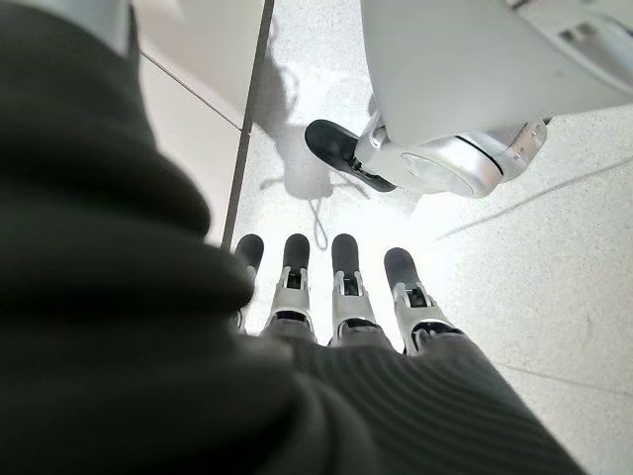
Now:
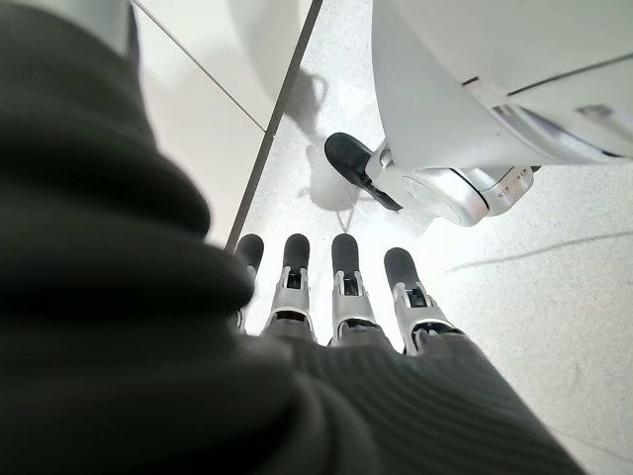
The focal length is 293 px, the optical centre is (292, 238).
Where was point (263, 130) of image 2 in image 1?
[239, 128]
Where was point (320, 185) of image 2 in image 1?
[306, 178]
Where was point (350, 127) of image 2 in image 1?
[328, 112]
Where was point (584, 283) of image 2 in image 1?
[583, 235]
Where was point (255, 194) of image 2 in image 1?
[240, 196]
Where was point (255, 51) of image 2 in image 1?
[218, 46]
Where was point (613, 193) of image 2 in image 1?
[600, 141]
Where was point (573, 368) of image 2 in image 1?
[584, 320]
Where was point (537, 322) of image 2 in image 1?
[544, 280]
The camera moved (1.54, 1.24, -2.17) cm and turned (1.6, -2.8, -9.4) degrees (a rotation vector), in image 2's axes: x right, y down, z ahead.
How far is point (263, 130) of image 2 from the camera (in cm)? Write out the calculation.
In image 1: (239, 128)
Lens distortion: small
With the camera's turn undone = (239, 128) rotated by (-1.6, 2.8, 9.4) degrees = (272, 132)
Parallax in x = 272 - 263 = 9 px, too small to triangulate
Estimated depth ≈ 49.8 cm
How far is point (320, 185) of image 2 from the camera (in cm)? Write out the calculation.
In image 1: (306, 178)
Lens distortion: small
With the camera's turn undone = (306, 178) rotated by (-1.6, 2.8, 9.4) degrees = (329, 190)
Parallax in x = 329 - 320 = 9 px, too small to triangulate
Estimated depth ≈ 54.5 cm
